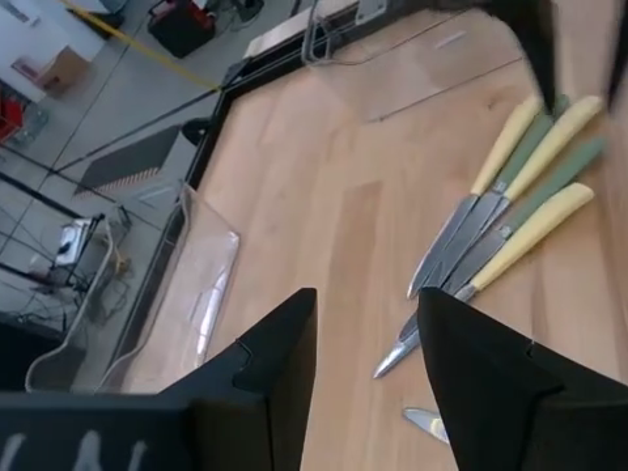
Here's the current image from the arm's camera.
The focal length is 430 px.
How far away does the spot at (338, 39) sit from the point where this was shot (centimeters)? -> 58.6 centimeters.
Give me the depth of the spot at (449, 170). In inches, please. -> 16.0 inches.
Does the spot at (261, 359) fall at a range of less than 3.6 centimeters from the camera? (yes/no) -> No.
